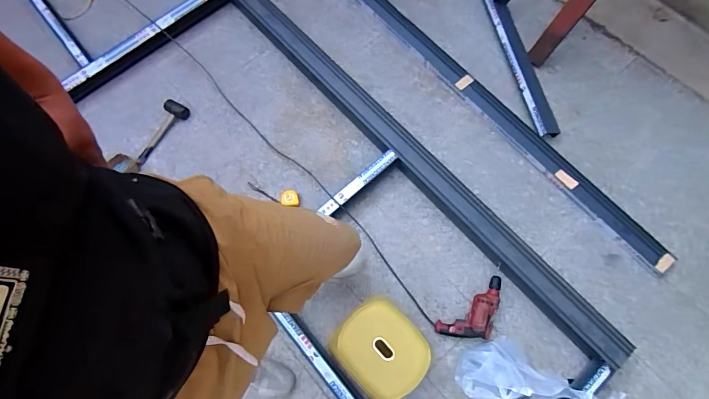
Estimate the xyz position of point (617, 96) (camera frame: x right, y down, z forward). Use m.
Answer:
(1.161, -0.453, 1.704)

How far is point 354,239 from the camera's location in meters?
0.858

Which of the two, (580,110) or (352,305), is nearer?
(352,305)

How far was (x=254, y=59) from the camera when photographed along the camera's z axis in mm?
1818

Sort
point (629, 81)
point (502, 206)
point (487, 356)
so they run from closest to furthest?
point (487, 356), point (502, 206), point (629, 81)

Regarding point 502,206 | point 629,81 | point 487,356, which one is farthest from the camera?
point 629,81

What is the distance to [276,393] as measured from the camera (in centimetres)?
131.0

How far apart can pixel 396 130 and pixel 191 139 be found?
881 mm

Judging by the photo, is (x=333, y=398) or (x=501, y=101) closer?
(x=333, y=398)

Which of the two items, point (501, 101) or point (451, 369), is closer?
point (451, 369)

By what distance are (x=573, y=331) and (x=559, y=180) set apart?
0.582 meters

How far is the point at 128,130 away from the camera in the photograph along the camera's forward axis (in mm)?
1735

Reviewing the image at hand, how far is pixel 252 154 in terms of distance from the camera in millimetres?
1650

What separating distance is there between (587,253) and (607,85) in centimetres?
79.0

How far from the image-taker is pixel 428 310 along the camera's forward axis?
142.3cm

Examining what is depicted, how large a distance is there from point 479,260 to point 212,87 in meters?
1.368

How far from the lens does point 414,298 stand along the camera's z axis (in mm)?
1420

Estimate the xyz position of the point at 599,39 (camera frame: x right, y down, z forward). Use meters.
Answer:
(1.133, -0.735, 1.783)

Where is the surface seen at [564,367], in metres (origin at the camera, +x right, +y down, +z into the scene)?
(0.737, 0.590, 1.345)

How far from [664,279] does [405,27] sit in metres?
1.468

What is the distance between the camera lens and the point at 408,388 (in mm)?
1102

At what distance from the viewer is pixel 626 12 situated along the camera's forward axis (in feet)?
5.921

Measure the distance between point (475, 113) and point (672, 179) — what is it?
0.839 meters
